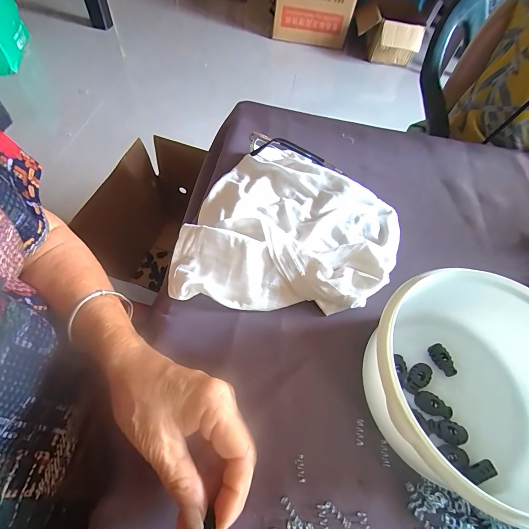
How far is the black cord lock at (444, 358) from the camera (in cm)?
27.3
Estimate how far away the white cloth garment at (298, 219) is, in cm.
32.5
